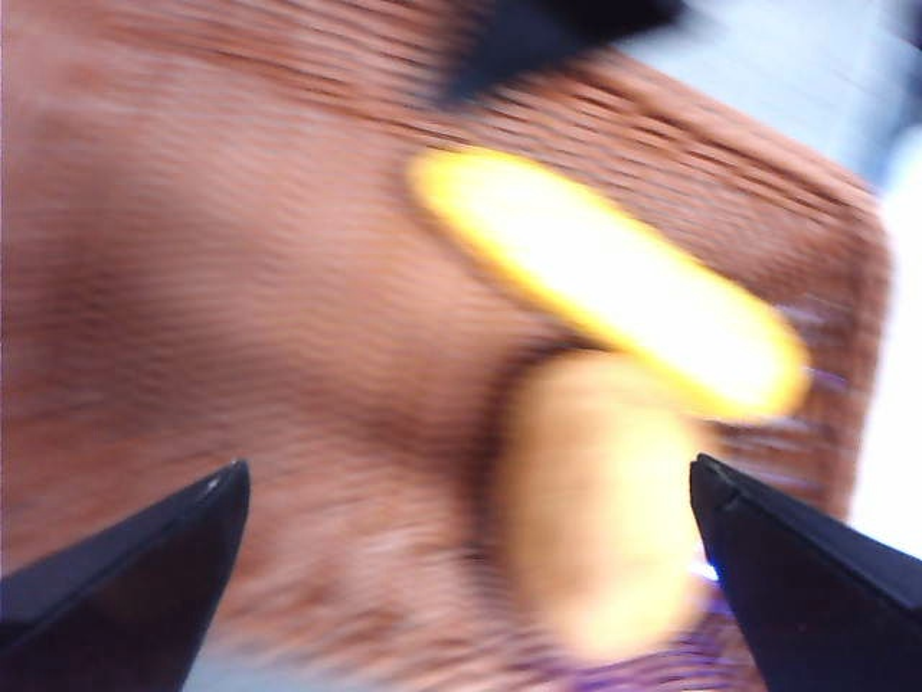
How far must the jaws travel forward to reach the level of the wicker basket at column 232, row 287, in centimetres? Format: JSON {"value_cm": 9.5}
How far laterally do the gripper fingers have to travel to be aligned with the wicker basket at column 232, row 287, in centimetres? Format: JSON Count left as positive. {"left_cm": 7.9}
